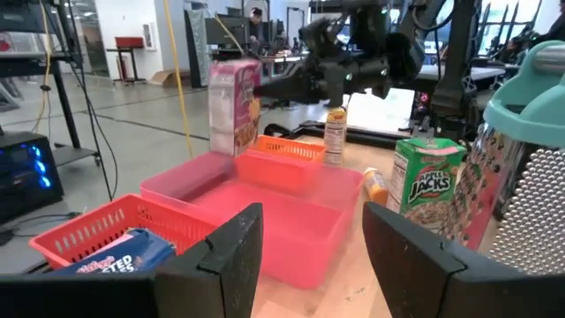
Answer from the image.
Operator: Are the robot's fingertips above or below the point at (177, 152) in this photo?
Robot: below
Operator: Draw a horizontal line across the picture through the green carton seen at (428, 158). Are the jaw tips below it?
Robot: yep
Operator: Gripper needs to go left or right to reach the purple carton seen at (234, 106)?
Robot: left
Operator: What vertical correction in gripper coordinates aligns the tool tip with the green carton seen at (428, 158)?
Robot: down by 6.1 cm
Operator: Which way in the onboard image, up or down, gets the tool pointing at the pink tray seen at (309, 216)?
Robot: down
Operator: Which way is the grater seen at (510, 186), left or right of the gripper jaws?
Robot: right
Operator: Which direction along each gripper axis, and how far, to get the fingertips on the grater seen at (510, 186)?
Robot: right by 16.1 cm; down by 3.6 cm; forward by 9.9 cm
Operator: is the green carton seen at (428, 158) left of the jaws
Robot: nope
